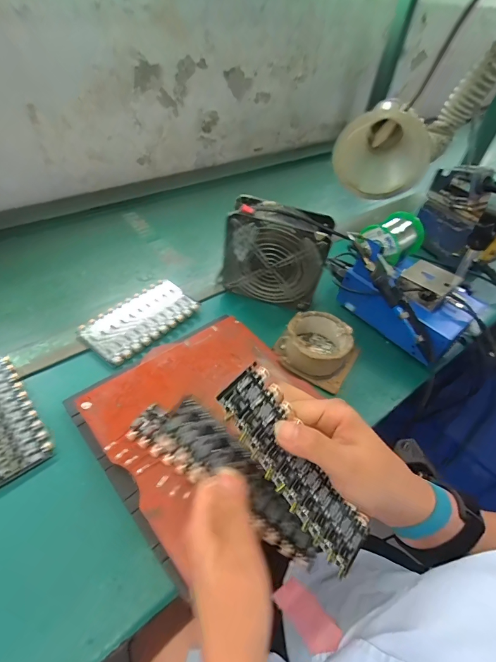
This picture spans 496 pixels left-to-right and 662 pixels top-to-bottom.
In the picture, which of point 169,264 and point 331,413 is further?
point 169,264

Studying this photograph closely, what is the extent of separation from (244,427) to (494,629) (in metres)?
0.179

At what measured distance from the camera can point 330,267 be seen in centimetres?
59.4

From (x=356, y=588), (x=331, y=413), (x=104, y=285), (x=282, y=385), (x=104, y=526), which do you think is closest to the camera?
(x=331, y=413)

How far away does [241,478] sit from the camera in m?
0.231

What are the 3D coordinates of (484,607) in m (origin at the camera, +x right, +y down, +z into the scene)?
(0.142, 0.165, 0.213)

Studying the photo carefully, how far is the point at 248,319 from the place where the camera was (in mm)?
556

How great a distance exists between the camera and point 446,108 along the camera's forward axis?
2.982ft

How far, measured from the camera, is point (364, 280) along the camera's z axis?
53.7 cm

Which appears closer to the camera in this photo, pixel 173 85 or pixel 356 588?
pixel 356 588

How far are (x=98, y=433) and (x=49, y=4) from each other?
0.695 m

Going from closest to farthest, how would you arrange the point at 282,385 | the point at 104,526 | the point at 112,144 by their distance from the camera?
the point at 282,385, the point at 104,526, the point at 112,144

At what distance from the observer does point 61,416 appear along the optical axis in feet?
1.328

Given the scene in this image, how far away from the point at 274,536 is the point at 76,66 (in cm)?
82.1

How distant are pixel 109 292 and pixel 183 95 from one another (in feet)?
1.768

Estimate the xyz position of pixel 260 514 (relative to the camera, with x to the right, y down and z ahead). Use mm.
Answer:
(10, 144, 280)

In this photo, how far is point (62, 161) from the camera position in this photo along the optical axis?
0.738 meters

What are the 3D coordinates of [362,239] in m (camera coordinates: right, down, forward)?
(0.168, -0.133, 0.513)

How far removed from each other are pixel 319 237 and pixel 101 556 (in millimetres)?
437

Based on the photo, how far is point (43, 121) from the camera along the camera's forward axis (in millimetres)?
671

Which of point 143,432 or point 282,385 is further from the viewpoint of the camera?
point 143,432

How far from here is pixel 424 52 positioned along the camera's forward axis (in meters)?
1.252

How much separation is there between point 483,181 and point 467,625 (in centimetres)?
71.2
